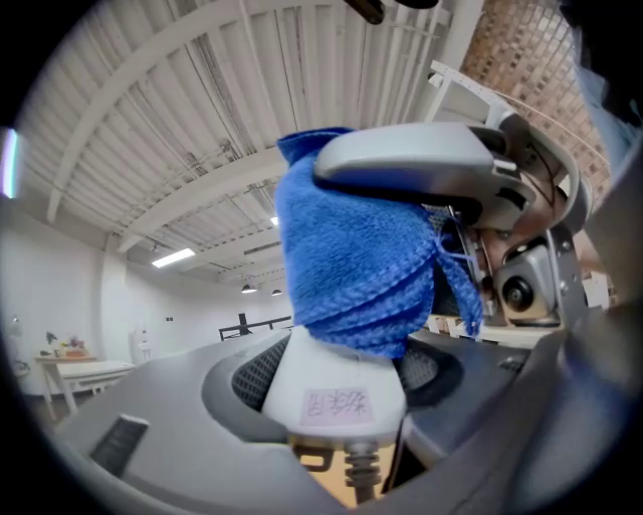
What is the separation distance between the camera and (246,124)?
3.843ft

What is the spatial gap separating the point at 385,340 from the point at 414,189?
0.077m

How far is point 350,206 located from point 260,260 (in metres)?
4.333

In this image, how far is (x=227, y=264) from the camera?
12.613 ft

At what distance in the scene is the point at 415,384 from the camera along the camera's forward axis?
46 mm

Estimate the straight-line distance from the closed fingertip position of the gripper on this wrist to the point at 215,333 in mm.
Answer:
4807

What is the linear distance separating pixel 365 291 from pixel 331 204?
0.044m

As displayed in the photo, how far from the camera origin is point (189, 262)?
286.6 cm

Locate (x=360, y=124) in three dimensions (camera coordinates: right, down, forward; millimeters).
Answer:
(362, -1579, 1493)

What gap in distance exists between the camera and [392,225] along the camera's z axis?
0.066 m

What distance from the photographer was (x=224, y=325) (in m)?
3.592

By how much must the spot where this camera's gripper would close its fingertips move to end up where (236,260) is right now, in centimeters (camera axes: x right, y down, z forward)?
(-257.6, 10.7, 366.4)

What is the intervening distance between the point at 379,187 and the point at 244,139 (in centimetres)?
202.0

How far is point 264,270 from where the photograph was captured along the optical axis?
4255mm

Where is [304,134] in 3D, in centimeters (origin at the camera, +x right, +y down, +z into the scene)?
(-1.8, -8.5, 9.1)

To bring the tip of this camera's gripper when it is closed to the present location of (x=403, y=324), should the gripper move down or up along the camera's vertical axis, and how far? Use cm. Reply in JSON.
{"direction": "up", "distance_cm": 1.9}

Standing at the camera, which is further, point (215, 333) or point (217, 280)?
point (217, 280)

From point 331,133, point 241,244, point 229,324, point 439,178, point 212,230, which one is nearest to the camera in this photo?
point 439,178

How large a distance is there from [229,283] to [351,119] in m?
5.259

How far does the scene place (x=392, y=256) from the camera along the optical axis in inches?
2.57

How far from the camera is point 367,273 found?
2.64 inches

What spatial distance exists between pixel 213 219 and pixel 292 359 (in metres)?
3.112

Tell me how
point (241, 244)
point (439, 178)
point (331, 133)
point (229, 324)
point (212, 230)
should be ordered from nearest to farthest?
point (439, 178)
point (331, 133)
point (212, 230)
point (241, 244)
point (229, 324)

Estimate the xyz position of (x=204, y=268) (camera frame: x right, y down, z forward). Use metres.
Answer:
(-3.581, 0.396, 3.590)

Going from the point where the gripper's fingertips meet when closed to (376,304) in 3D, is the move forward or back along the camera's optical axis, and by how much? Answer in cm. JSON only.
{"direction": "back", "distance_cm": 4.3}

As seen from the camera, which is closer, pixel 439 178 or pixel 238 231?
pixel 439 178

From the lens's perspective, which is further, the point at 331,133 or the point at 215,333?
the point at 215,333
